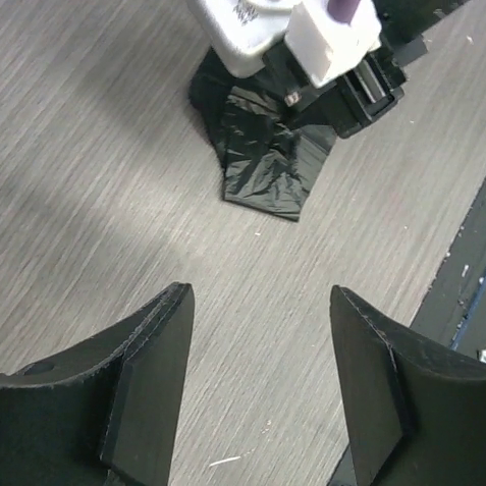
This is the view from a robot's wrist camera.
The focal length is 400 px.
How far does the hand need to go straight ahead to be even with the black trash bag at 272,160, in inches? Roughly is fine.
6 in
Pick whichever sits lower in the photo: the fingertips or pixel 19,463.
pixel 19,463
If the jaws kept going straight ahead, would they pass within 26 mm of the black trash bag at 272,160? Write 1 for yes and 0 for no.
0
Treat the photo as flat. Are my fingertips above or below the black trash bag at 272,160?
below
